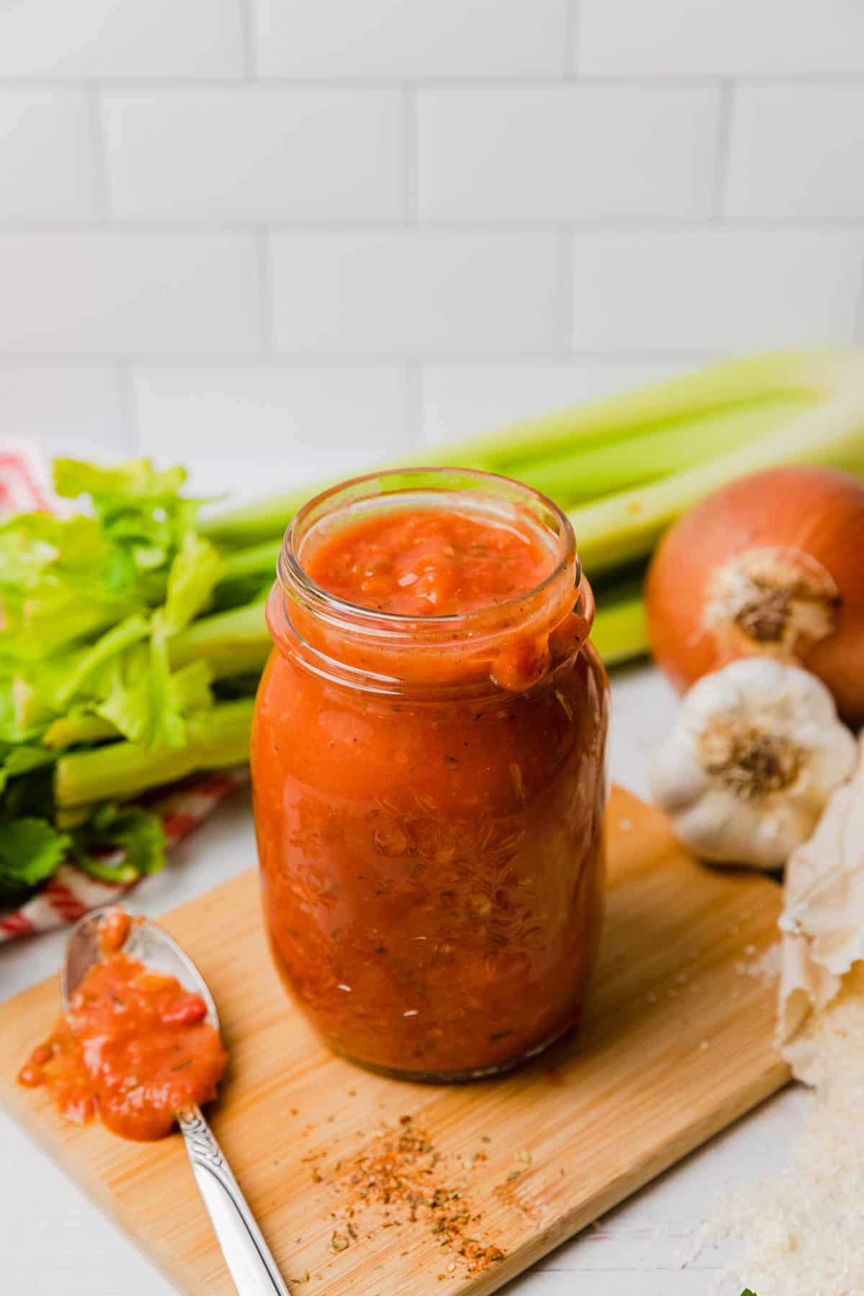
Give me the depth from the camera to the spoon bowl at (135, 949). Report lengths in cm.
Approximately 55.1 centimetres.
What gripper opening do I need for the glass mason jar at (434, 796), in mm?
Approximately 79 millimetres.
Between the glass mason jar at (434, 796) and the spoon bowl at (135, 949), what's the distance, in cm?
Approximately 11.6 centimetres.
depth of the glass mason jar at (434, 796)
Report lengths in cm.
Approximately 47.7 centimetres.
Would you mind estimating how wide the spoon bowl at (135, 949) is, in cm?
Approximately 3.7 centimetres.
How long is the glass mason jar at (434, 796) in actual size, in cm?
Approximately 13.8 centimetres.
